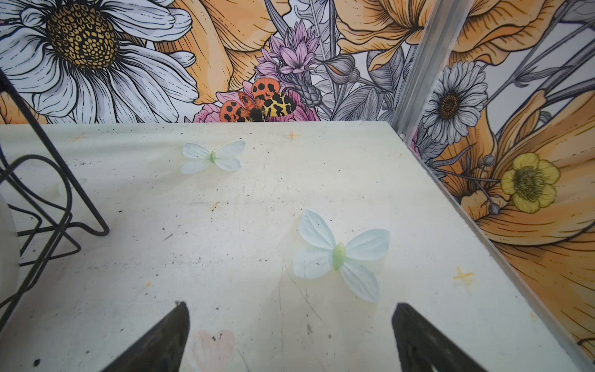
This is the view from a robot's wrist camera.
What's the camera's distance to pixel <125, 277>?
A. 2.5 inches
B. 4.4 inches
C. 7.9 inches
C
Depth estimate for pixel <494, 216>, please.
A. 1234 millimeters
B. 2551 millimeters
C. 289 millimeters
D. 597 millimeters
C
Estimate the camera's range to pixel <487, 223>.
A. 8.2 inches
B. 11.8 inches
B
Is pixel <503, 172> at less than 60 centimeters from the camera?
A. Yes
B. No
A
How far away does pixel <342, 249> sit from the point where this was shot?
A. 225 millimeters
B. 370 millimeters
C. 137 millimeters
A
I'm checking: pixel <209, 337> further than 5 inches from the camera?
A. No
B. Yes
B
